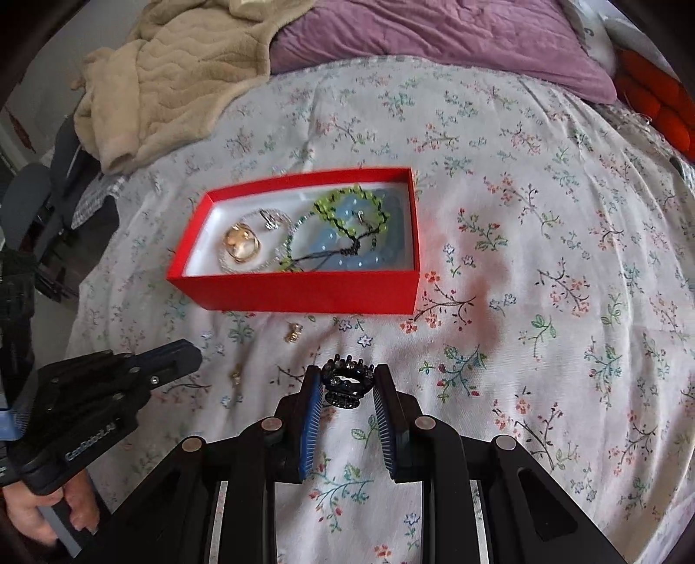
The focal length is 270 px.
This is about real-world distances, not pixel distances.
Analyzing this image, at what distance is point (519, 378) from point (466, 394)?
40 mm

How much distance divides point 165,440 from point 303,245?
0.200m

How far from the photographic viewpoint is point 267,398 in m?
0.179

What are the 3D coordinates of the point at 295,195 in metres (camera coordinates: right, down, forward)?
(-0.043, -0.088, 0.200)

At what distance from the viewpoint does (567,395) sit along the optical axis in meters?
0.132

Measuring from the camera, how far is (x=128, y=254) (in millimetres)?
316

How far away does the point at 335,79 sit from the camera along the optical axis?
30.0 centimetres

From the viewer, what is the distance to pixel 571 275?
0.165 m

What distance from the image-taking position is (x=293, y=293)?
171 mm

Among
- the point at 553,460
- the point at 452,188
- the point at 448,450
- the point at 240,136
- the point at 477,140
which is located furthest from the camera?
the point at 240,136

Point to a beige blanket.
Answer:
(173, 78)

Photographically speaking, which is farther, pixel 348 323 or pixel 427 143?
pixel 427 143

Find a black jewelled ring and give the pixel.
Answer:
(347, 383)

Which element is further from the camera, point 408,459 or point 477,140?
point 477,140

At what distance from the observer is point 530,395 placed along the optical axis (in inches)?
5.53

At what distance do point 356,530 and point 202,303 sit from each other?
211 millimetres

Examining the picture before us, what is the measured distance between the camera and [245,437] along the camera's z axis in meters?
0.071

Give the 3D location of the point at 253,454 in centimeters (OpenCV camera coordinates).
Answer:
(-2.8, 4.3, 6.5)

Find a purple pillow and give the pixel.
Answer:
(434, 39)

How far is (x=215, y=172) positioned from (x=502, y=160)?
36.9 centimetres

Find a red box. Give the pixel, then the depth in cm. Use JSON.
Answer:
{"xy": [303, 290], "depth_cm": 16.7}
